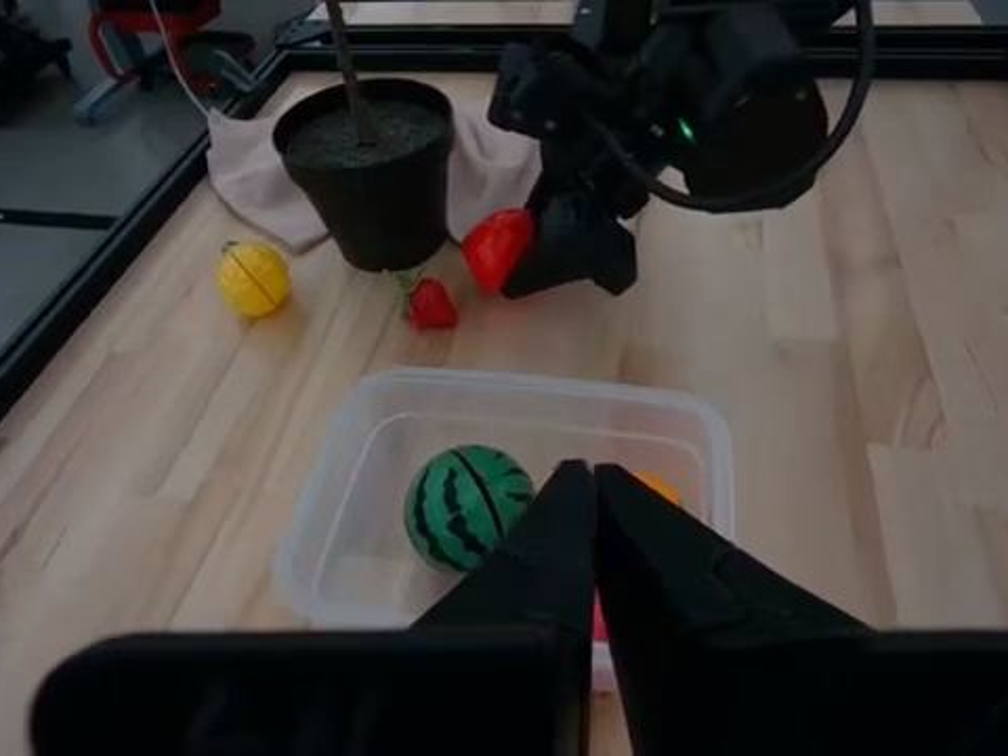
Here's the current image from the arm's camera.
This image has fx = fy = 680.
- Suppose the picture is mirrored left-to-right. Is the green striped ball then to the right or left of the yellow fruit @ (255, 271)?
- Left
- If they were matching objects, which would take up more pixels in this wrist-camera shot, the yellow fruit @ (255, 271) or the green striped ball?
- The green striped ball
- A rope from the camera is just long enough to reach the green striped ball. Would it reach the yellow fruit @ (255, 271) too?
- No
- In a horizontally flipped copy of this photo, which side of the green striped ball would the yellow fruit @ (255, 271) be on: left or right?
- Right
